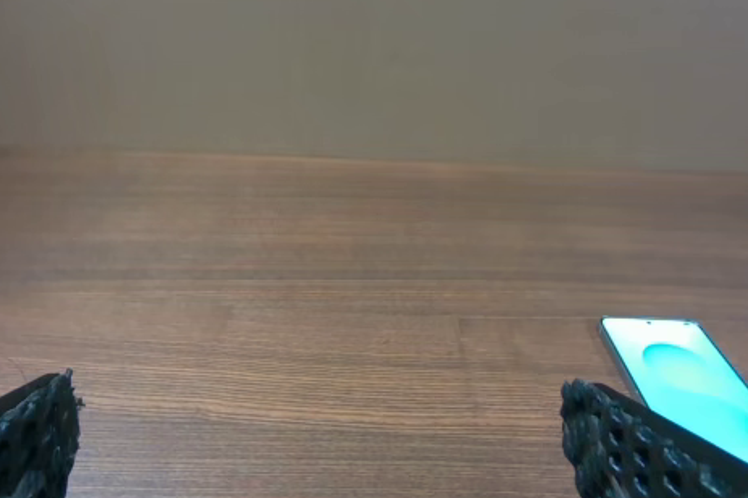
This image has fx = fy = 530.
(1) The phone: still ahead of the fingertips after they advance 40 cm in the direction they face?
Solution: No
